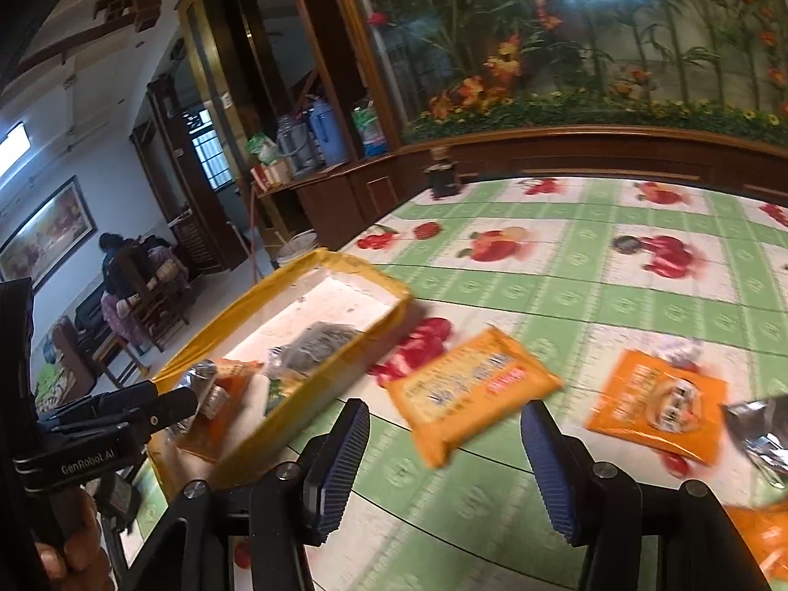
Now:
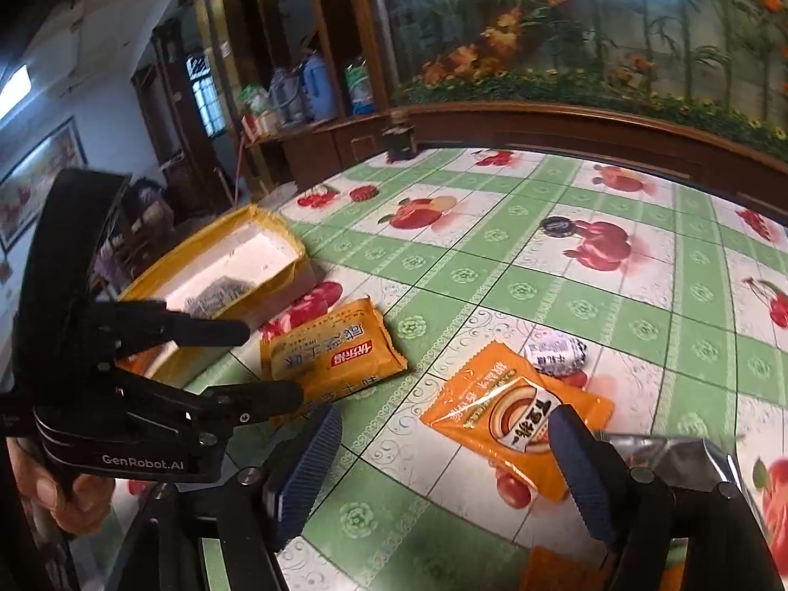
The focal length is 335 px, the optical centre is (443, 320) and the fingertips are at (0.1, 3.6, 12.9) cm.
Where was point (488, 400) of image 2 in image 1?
[645, 397]
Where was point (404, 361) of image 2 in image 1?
[557, 379]
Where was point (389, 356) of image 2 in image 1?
[543, 377]
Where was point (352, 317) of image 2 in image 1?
[491, 347]
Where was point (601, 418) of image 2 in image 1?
[720, 395]
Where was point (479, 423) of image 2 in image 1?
[638, 418]
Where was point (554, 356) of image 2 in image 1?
[680, 352]
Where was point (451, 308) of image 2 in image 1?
[569, 328]
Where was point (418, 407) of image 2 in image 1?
[577, 417]
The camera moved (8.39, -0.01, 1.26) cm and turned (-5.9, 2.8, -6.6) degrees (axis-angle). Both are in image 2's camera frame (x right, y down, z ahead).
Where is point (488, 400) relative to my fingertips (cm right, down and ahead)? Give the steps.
In image 1: (645, 397)
Lens distortion: too large to triangulate
Depth by eye ~ 17.1 cm
Right of the camera ~ 2.4 cm
Down from the camera ~ 4.2 cm
Offset = (right, down, depth) - fingertips = (2.4, 4.2, 17.1) - (0.1, 3.6, 12.9) = (2.3, 0.6, 4.2) cm
Is that point where the fingertips would close? no
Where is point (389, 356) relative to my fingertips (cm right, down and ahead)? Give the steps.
In image 1: (543, 377)
Lens distortion: small
With the camera's turn undone = (543, 377) rotated by (5.9, -2.8, 6.6) degrees = (519, 351)
Disparity in x = 519 - 389 = 130 px
Pixels from centre = 519 - 443 = 76 px
Depth = (focal length * move right - pixels from centre * move ahead) / disparity = (335 * 8.39 - 76 * 1.26) / 130 = (2810.65 - 95.76) / 130 = 2714.89 / 130 = 20.9 cm
Right of the camera = (x - centre x) * depth / focal length = (389 - 443) * 20.9 / 335 = -3.4 cm
Down from the camera = (y - centre y) * depth / focal length = (356 - 320) * 20.9 / 335 = 2.2 cm
Offset = (right, down, depth) - fingertips = (-3.4, 2.2, 20.9) - (0.1, 3.6, 12.9) = (-3.5, -1.4, 8.0) cm
Is that point where the fingertips would close? no
